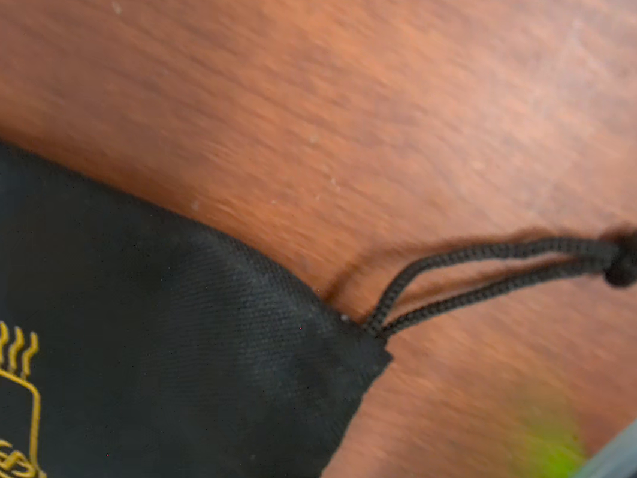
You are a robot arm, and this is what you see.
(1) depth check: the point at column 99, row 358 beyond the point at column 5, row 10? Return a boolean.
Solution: True
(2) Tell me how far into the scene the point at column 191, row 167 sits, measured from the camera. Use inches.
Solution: Approximately 3.8 inches.
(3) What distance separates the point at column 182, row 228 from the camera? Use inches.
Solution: Approximately 3.8 inches.
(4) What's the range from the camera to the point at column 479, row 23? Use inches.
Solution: I'd say 3.3 inches.
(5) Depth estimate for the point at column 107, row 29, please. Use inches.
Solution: 3.5 inches or so.
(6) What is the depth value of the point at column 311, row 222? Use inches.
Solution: It's roughly 3.9 inches from the lens.
